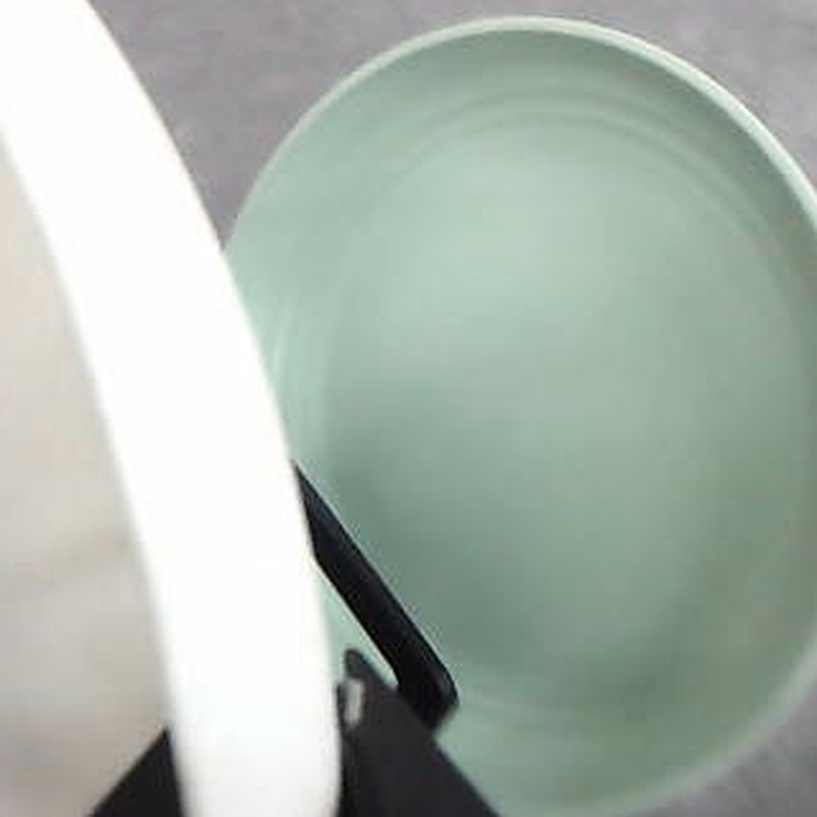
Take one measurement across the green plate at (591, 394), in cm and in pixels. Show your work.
True size ≈ 18.4 cm
Opposite edges: (411, 42), (764, 730)
Size in pixels = sqrt((764 - 411)^2 + (730 - 42)^2) = 773 px
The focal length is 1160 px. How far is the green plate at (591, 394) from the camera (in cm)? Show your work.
Depth = focal length * true size / size in pixels = 1160 * 18.4 / 773 = 27.6 cm
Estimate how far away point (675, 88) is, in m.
0.259
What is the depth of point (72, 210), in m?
0.079
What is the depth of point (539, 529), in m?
0.314
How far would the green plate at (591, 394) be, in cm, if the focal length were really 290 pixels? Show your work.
Depth = focal length * true size / size in pixels = 290 * 18.4 / 773 = 6.9 cm
